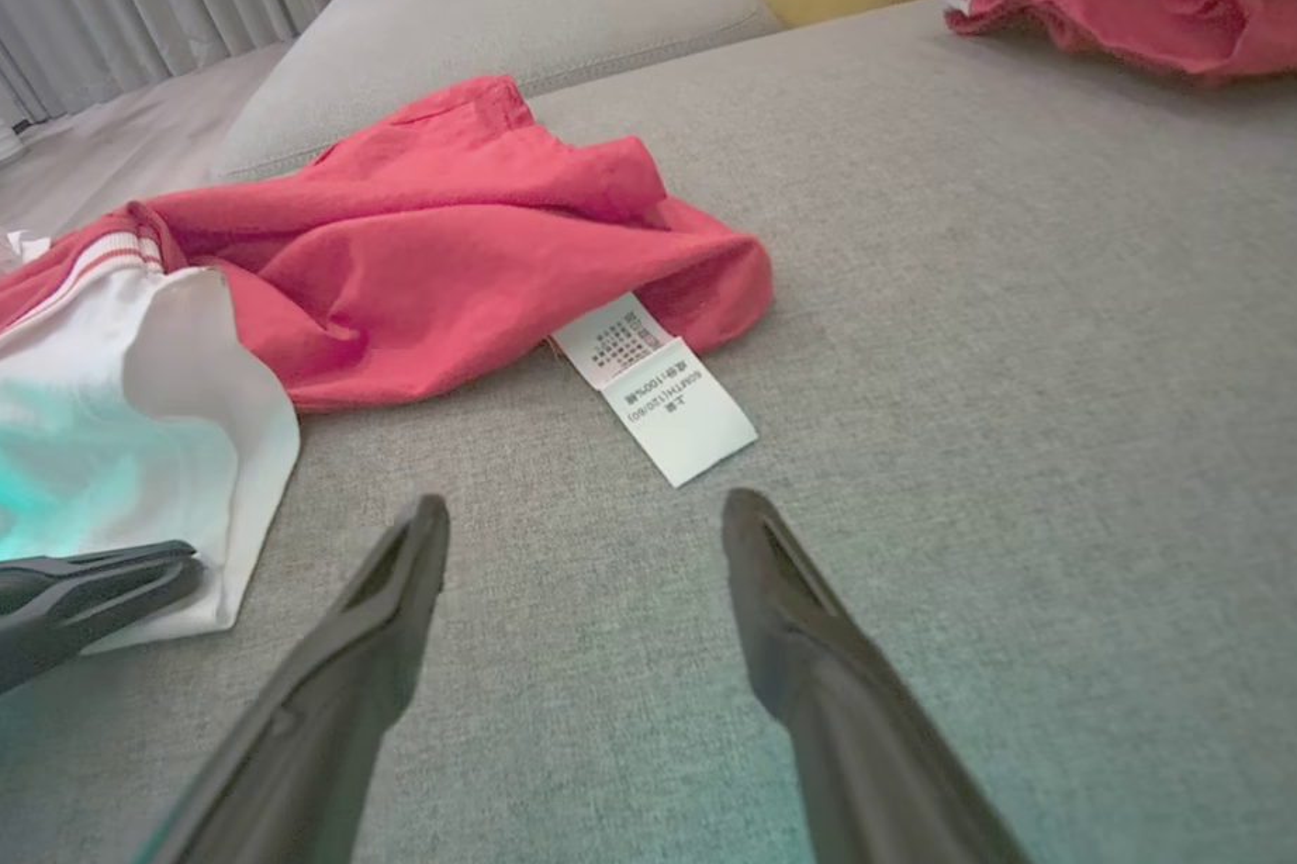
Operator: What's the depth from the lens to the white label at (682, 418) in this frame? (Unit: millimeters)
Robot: 171 millimeters
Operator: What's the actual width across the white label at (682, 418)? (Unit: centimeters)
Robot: 2.5 centimeters
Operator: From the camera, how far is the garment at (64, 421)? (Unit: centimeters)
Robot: 17.9 centimeters
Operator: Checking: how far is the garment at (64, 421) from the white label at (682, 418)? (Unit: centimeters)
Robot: 16.1 centimeters
